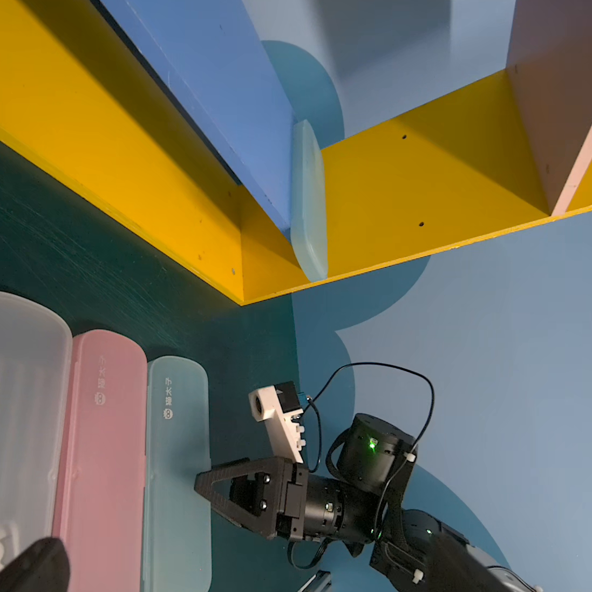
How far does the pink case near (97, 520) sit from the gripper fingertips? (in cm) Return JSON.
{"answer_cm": 22.4}

